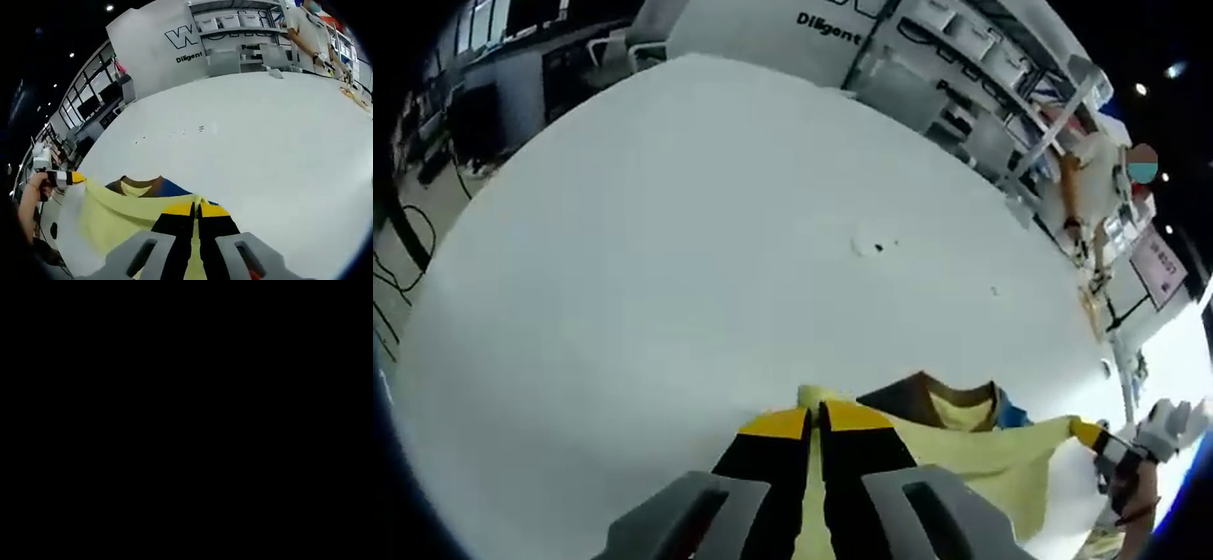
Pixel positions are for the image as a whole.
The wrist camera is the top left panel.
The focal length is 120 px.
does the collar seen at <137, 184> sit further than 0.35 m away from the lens No
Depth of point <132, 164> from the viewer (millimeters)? 317 mm
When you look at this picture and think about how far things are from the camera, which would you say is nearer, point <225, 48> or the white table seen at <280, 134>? The white table seen at <280, 134>
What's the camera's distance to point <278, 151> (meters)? 0.204 m
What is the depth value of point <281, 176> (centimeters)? 16.7 cm
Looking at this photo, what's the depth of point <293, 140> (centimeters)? 20.8 cm
